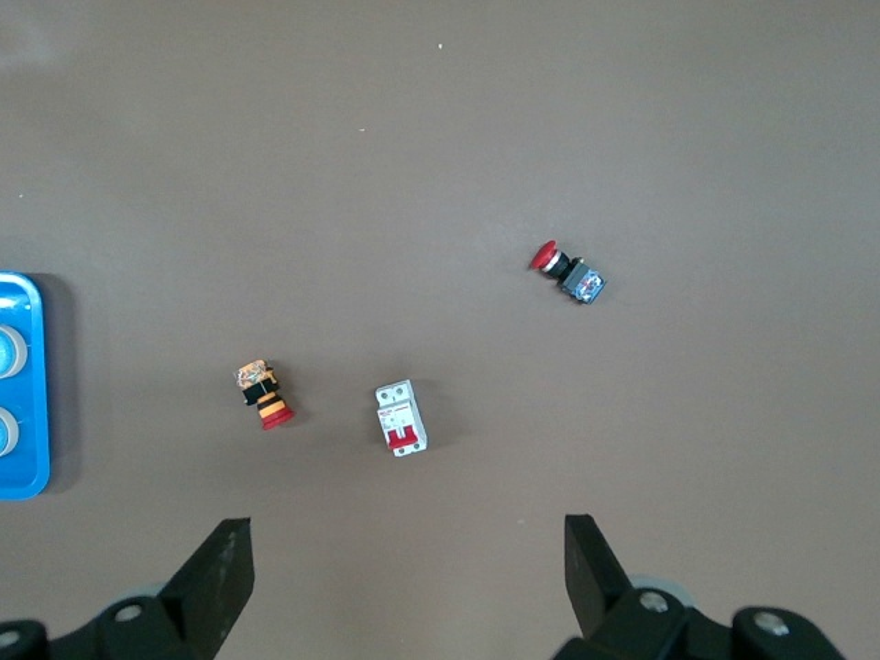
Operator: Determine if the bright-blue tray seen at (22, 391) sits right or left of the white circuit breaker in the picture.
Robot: Left
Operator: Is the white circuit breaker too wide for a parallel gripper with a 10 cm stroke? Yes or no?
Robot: No
